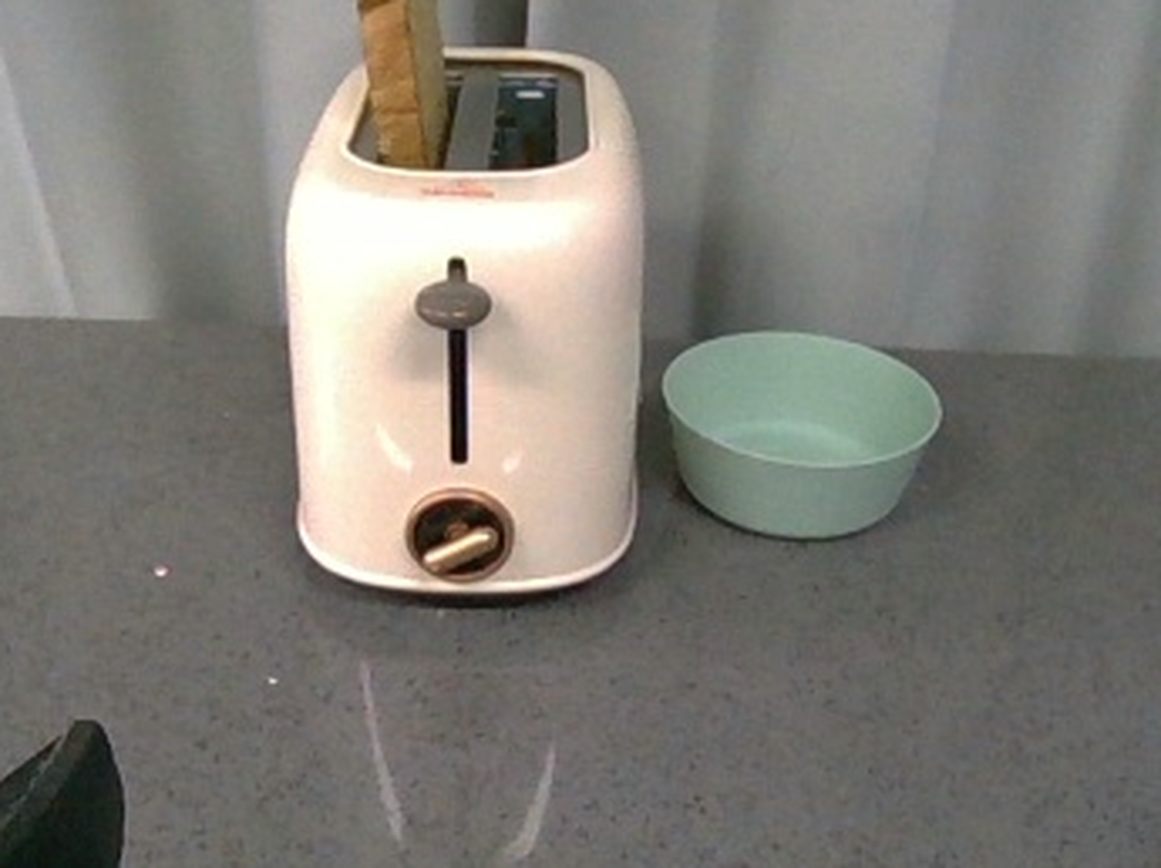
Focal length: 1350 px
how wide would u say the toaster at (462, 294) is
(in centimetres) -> That'd be about 12.3 cm.
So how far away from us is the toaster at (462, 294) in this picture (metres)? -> I'd say 0.433 m.
